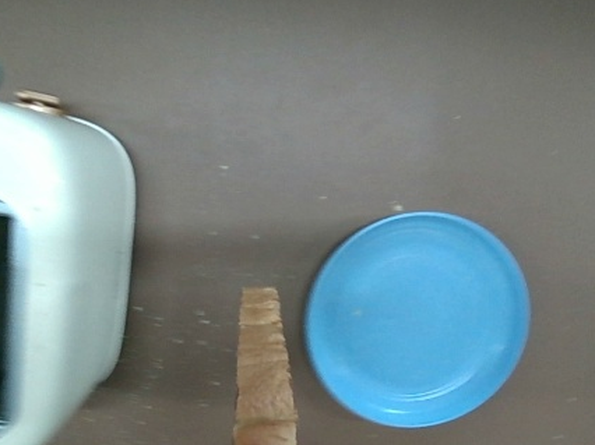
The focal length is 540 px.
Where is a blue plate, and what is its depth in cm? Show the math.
Location: (419, 304)
Edge pixels: (305, 319), (528, 319)
Size in the image = 528 − 305 = 223 px
Real size ≈ 20.1 cm
Distance = focal length × real size / size in the image = 540 × 20.1 / 223 = 48.7 cm
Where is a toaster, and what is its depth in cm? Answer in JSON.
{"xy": [21, 189], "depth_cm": 29.5}
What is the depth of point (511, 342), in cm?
49.1
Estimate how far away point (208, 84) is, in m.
0.45
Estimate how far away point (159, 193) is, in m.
0.46
